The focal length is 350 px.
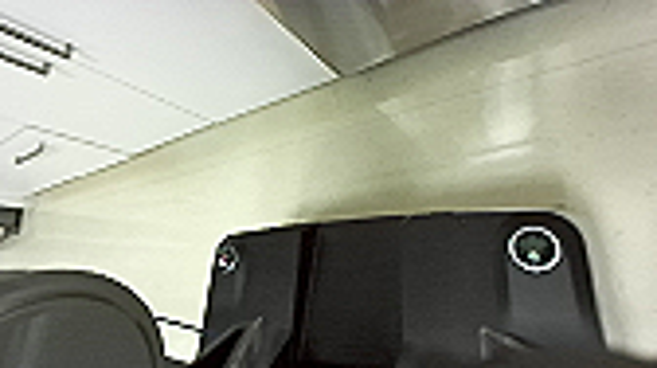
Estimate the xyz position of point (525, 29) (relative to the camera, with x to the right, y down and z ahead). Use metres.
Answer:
(0.427, -0.333, 0.759)

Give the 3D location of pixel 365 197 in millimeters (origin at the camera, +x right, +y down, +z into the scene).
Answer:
(95, 35, 884)

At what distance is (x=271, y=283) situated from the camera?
0.650 metres

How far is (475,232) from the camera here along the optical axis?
1.559 feet

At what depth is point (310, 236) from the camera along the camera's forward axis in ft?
2.186

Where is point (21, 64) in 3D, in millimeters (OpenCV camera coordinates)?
(-694, -271, 799)

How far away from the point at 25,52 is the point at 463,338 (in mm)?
1034

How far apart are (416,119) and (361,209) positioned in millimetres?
257

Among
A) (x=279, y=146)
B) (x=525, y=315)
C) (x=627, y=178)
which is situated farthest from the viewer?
(x=279, y=146)

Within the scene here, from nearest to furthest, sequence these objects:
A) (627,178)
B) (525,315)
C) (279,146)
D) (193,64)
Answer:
(525,315), (627,178), (193,64), (279,146)

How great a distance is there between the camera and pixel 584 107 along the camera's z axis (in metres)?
0.682

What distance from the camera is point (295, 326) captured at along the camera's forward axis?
0.600m

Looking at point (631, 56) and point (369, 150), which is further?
point (369, 150)

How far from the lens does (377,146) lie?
89.4 centimetres

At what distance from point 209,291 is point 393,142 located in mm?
539

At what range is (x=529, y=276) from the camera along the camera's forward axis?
429mm

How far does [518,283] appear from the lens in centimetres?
43.4

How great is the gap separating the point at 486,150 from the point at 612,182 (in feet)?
0.727

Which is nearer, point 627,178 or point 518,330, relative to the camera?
point 518,330

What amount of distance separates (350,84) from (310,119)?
0.153m

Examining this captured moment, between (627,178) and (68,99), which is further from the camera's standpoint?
(68,99)

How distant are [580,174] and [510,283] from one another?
0.368 meters

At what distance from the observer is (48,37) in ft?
2.428
